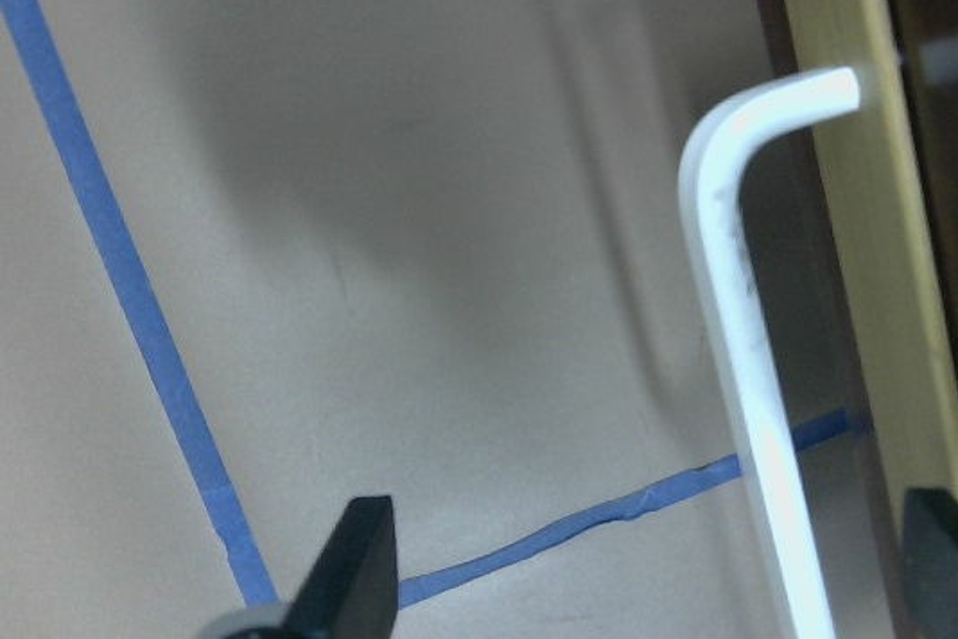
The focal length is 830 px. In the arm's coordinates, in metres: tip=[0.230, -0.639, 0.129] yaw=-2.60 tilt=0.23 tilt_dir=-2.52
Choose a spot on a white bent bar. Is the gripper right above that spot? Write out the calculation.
White bent bar: at (779, 108)
Going straight down, the gripper lands at: (529, 341)
Error right in the image ~ 0.018 m
Error up in the image ~ 0.077 m
Image right, in the arm's axes = (cos(yaw), sin(yaw)) = (cos(-2.60), sin(-2.60)) = (-0.857, -0.516)
Image up, in the arm's axes = (-sin(yaw), cos(yaw)) = (0.516, -0.857)
Move = error right * image right + error up * image up = 0.018 * (-0.857, -0.516) + 0.077 * (0.516, -0.857) = (0.024, -0.075) m
Target = tip + move = (0.230, -0.639) + (0.024, -0.075) = (0.254, -0.714) m
Distance to move = sqrt(0.024**2 + (-0.075)**2) = 0.079 m
Lined up (within 0.02 m)? 0.079 >= 0.02, so no
